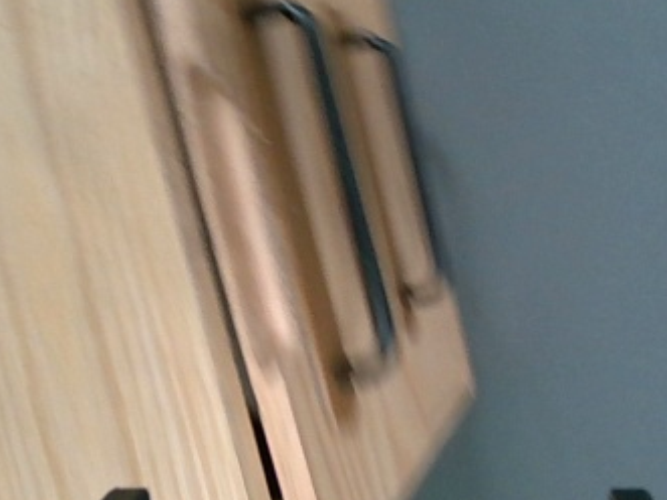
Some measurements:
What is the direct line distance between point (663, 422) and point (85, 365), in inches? 17.3 in
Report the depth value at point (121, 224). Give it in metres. 0.295 m
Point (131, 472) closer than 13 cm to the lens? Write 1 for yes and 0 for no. 0
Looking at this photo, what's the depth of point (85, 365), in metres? 0.311 m
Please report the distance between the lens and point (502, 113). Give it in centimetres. 57.1 cm
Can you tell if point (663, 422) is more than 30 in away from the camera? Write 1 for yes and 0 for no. 0
